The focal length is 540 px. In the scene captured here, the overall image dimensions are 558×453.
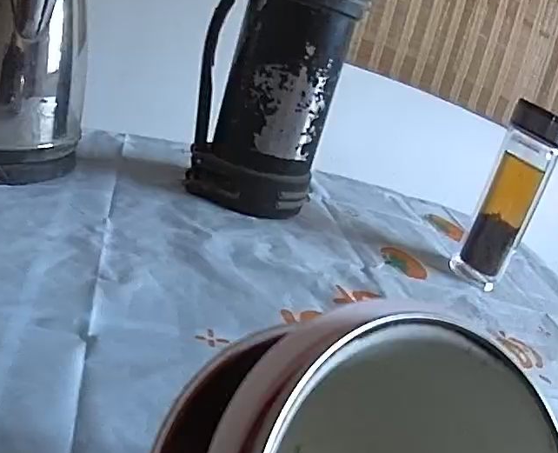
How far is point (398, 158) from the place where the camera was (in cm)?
200.4

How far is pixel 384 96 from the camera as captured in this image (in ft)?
6.254

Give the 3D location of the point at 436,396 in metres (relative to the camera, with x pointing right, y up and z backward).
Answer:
(0.046, -0.046, -0.142)

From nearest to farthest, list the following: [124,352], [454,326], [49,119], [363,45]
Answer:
[454,326] < [124,352] < [49,119] < [363,45]

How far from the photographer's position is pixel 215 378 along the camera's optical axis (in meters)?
0.108

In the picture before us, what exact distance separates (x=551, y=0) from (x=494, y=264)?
180.0 centimetres

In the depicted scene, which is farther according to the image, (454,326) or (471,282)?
(471,282)

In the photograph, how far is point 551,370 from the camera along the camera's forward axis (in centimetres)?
45.9

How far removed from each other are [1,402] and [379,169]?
188.5cm

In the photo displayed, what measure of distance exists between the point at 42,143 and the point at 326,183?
392 millimetres

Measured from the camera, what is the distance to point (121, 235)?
424 millimetres

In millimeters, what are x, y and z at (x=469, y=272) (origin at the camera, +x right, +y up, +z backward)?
(222, -43, -593)

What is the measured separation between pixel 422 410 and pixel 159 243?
0.319 meters

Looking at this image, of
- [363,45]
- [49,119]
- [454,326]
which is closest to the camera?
[454,326]

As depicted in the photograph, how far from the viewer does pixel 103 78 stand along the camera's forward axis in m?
1.698

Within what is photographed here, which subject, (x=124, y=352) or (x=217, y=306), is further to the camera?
(x=217, y=306)

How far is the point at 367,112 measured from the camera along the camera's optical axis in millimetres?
1921

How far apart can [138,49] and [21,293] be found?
1.536 meters

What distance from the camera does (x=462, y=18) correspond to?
1827mm

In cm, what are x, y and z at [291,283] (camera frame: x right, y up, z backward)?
(1.0, -4.6, -43.2)

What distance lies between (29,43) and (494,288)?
56.3 cm

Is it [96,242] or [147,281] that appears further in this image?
[96,242]

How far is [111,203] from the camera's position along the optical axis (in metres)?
0.479
